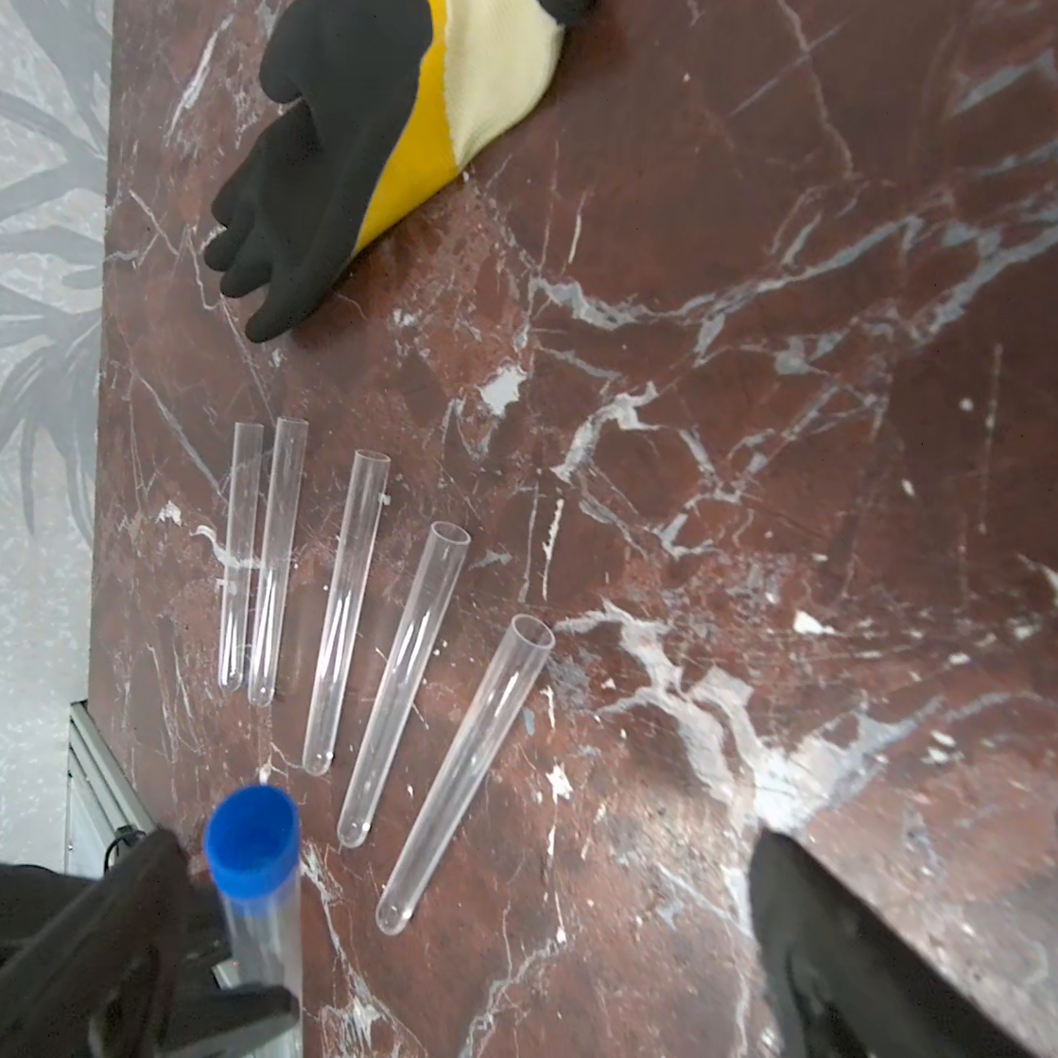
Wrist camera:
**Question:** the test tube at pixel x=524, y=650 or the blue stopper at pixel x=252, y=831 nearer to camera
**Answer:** The blue stopper

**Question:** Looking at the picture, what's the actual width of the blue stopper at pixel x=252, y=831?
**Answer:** 1.6 cm

